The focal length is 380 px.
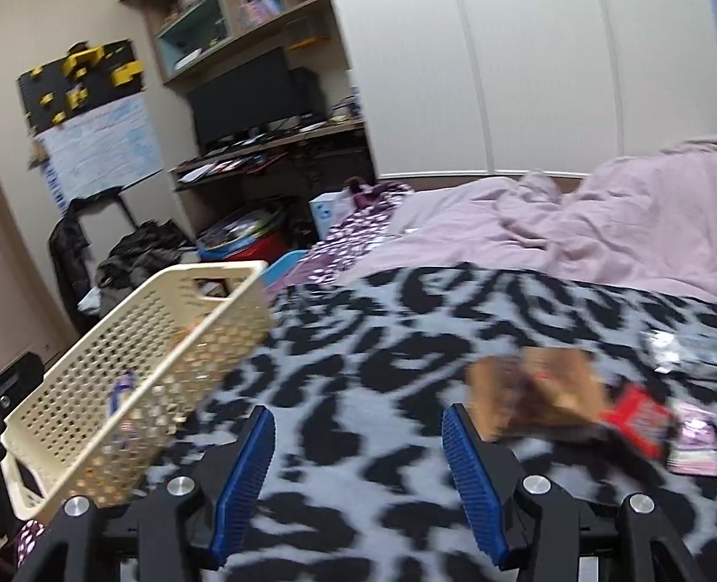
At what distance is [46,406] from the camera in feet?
0.90

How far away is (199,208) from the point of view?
7.559 ft

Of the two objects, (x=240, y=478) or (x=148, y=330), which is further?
(x=148, y=330)

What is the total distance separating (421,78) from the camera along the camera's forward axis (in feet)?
3.64

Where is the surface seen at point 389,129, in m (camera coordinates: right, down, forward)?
(0.111, -0.590, 1.277)

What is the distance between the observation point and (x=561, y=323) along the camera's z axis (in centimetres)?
23.9

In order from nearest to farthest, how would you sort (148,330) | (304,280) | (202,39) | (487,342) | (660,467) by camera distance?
(660,467), (487,342), (148,330), (304,280), (202,39)

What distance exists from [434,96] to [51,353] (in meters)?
2.93

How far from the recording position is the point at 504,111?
1.03 metres

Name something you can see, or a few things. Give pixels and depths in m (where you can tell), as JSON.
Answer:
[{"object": "dark wrapper", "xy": [701, 349]}, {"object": "red packet", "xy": [638, 420], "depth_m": 0.134}, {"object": "blurred brown packet", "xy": [536, 395], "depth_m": 0.167}, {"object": "basket", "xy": [147, 364]}, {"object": "rumpled lilac duvet", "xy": [634, 219], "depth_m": 0.594}]

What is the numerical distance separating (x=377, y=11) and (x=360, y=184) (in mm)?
660

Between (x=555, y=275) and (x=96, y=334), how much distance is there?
0.65 meters

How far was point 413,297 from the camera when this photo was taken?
12.34 inches

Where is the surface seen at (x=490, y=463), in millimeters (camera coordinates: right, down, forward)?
(33, 42, 81)

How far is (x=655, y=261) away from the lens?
524 mm

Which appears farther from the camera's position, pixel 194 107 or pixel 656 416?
pixel 194 107

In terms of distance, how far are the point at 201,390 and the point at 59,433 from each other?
0.686 feet

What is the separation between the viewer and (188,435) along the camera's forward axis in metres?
0.23
